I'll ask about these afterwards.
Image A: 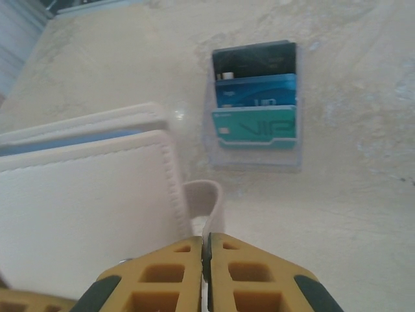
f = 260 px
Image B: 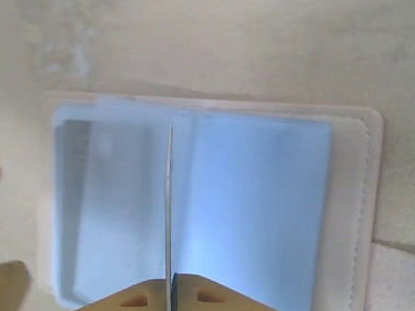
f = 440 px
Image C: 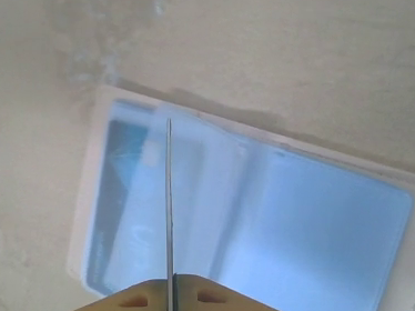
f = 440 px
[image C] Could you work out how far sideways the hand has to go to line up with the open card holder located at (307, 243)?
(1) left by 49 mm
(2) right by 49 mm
(2)
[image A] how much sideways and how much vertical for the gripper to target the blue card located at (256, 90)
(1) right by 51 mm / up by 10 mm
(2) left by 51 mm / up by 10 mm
(1)
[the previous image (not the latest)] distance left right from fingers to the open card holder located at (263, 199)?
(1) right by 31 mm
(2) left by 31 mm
(1)
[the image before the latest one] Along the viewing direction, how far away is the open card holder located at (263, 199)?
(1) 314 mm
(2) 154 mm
(2)
